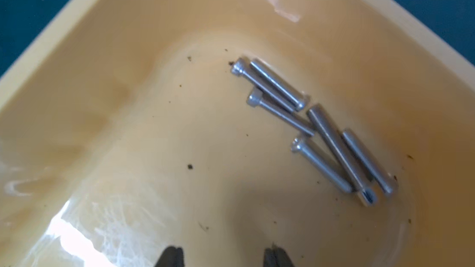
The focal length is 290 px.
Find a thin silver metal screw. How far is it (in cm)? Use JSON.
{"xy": [256, 99], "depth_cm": 14.4}
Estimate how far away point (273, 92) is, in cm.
14.6
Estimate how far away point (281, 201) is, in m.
0.142
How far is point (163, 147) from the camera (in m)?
0.142
